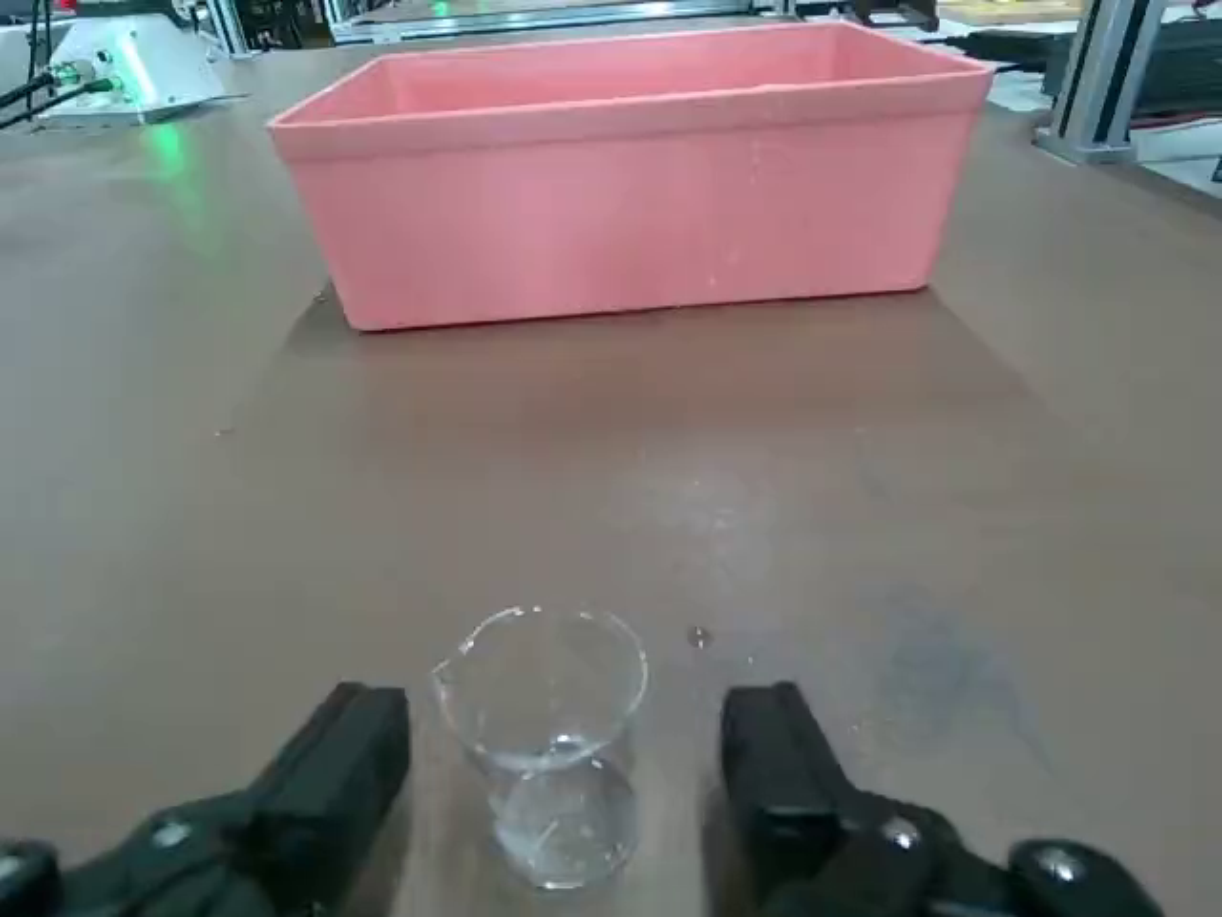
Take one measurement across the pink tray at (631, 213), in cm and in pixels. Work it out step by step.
Physical size ≈ 30.2 cm
Edges: (300, 198), (966, 148)
Apparent size = √((966 − 300)² + (198 − 148)²) = 668 px
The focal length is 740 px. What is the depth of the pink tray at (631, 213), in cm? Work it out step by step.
Distance from the camera = focal length × physical size / apparent size = 740 × 30.2 / 668 = 33.5 cm
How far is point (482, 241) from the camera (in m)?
0.348
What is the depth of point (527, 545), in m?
0.240
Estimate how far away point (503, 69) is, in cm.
50.9
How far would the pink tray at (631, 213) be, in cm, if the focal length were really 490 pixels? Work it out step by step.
Distance from the camera = focal length × physical size / apparent size = 490 × 30.2 / 668 = 22.2 cm
